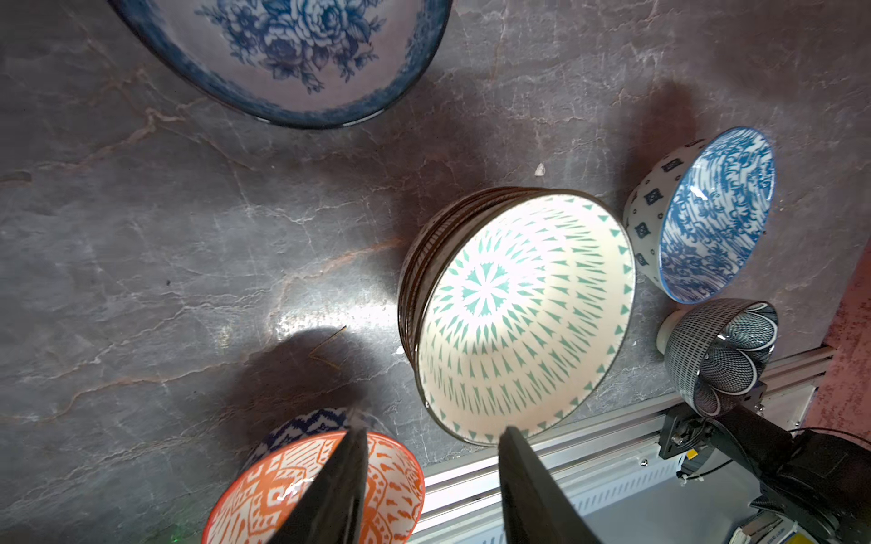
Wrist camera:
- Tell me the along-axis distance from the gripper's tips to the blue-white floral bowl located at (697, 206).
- 19.6 centimeters.
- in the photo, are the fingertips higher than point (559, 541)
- Yes.
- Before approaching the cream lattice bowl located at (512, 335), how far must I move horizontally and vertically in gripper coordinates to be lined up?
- 5.0 centimeters right / 3.2 centimeters down.
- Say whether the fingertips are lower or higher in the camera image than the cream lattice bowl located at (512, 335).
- Lower.
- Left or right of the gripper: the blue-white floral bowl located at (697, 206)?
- Right.
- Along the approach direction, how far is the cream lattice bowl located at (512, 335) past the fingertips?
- 9.1 centimeters.
